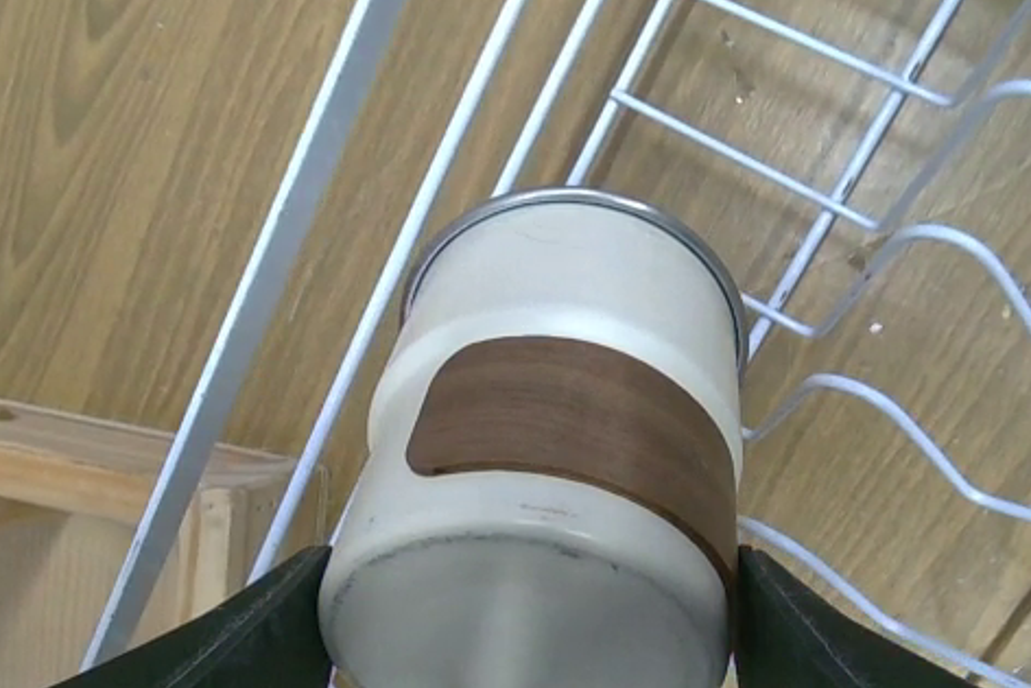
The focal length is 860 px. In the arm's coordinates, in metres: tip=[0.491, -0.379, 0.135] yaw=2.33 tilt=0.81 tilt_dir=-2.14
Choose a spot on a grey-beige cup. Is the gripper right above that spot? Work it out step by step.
Grey-beige cup: at (558, 472)
Going straight down, the gripper lands at: (537, 566)
Gap right in the picture: about 0.012 m
Gap up in the picture: about 0.019 m
Picture right, in the arm's axes = (cos(yaw), sin(yaw)) = (cos(2.33), sin(2.33)) = (-0.688, 0.725)
Picture up, in the arm's axes = (-sin(yaw), cos(yaw)) = (-0.725, -0.688)
Move = gap right * picture right + gap up * picture up = 0.012 * (-0.688, 0.725) + 0.019 * (-0.725, -0.688) = (-0.022, -0.004) m
New position = tip + move = (0.491, -0.379) + (-0.022, -0.004) = (0.469, -0.383) m
Length of the move = sqrt((-0.022)^2 + (-0.004)^2) = 0.022 m
Lined up (within 0.02 m)? 0.022 >= 0.02, so no
